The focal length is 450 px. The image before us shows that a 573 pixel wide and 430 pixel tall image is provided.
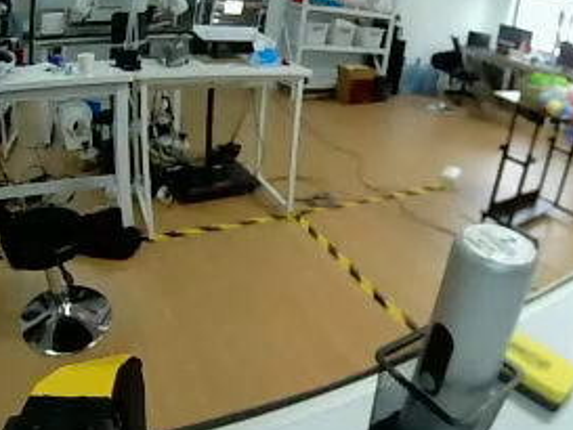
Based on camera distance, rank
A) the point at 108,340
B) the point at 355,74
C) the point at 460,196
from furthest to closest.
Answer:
the point at 355,74 → the point at 460,196 → the point at 108,340

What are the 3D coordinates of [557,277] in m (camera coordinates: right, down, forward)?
(1.331, 0.349, 1.919)

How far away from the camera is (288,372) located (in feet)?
4.52

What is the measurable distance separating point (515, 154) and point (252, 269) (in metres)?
2.66

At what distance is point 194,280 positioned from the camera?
177.6 centimetres

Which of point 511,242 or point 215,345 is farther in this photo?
point 215,345

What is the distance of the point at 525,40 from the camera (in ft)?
15.21

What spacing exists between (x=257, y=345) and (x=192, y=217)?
924mm

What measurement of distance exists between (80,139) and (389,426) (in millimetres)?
2961

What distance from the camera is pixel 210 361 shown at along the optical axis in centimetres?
139.5

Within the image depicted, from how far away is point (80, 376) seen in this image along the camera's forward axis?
8.8cm

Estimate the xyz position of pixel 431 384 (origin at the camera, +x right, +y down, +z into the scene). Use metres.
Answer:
(0.084, 0.108, 0.253)

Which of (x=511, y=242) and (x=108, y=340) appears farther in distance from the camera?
(x=108, y=340)

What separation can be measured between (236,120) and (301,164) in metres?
1.12

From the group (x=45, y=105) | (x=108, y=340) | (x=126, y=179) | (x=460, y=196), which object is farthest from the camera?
(x=45, y=105)

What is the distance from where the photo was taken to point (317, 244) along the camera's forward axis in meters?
2.07

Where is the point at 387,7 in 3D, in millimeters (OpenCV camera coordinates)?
(1094, -2442, 4722)

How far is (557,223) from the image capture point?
8.032ft

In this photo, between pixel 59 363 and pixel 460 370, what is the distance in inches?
56.07

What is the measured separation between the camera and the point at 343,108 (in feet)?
14.14

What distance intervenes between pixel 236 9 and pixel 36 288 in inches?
62.23

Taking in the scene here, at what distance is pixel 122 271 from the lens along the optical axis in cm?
177.0

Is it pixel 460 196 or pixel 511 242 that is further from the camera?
pixel 460 196
